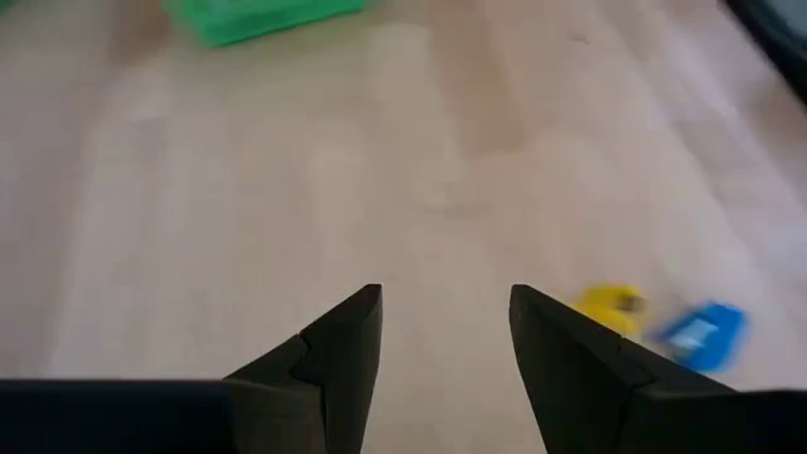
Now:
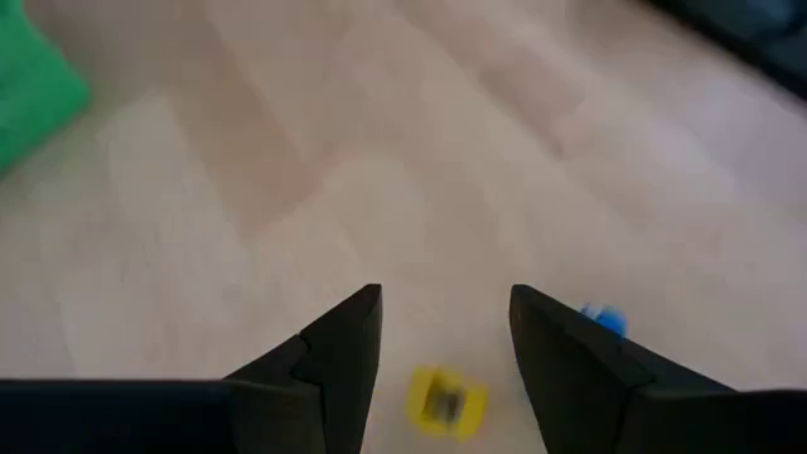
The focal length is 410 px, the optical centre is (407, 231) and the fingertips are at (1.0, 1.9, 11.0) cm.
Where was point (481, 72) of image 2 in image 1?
[676, 120]
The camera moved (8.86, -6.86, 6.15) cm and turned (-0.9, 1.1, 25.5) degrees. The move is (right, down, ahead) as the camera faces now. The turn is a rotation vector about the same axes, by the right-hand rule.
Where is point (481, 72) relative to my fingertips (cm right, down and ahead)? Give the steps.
Same point in image 1: (676, 120)
Lens distortion: small
Without the rotation = (676, 120) rotated by (0.9, -1.1, -25.5) degrees = (592, 11)
Parallax in x = 592 - 481 = 111 px
Pixels from centre = 592 - 407 = 185 px
Depth = (focal length * move right - pixels from centre * move ahead) / parallax = (410 * 8.86 - 185 * 6.15) / 111 = (3632.6 - 1137.75) / 111 = 2494.85 / 111 = 22.5 cm
Right of the camera = (x - centre x) * depth / focal length = (481 - 407) * 22.5 / 410 = 4.1 cm
Down from the camera = (y - centre y) * depth / focal length = (72 - 231) * 22.5 / 410 = -8.7 cm
From the fingertips = (right, down, depth) - fingertips = (4.1, -8.7, 22.5) - (1.0, 1.9, 11.0) = (3.1, -10.6, 11.5) cm
Between the fingers? no
